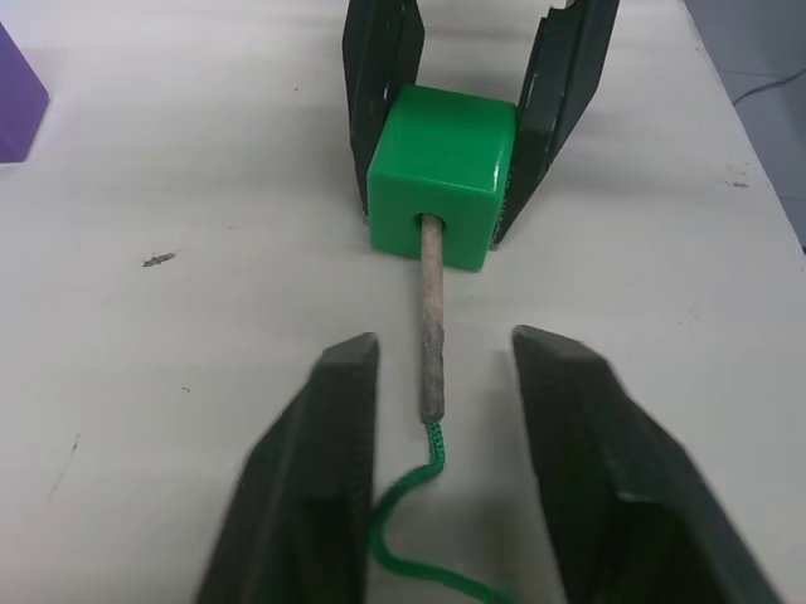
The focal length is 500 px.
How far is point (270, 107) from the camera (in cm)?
15.1
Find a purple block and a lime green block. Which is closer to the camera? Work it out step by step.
Purple block: at (23, 95), depth ≈ 13.9 cm
Lime green block: at (443, 154), depth ≈ 10.3 cm
Depths: 10.3 < 13.9
Closer: lime green block
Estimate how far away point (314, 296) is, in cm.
11.5
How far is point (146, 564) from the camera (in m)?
0.085
